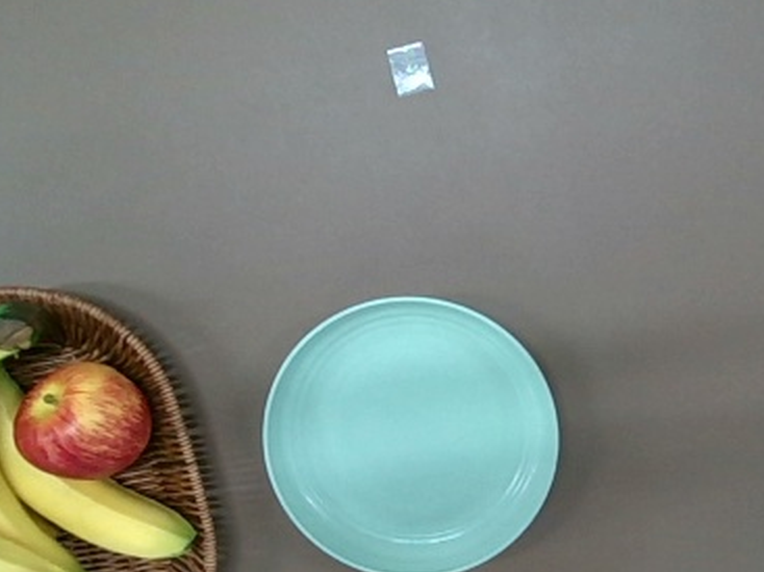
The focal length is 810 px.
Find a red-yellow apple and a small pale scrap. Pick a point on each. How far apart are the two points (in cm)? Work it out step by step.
Red-yellow apple: pixel (86, 417), depth: about 48.6 cm
Small pale scrap: pixel (409, 63), depth: about 51.7 cm
Offset across the image: about 29.6 cm
Depth offset = 51.7 - 48.6 = 3.1 cm
Straight-line distance = sqrt(offset across the image^2 + depth offset^2) = sqrt(29.6^2 + 3.1^2) = 29.8 cm
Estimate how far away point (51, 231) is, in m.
0.537
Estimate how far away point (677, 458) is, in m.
0.570
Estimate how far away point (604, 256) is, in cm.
54.3
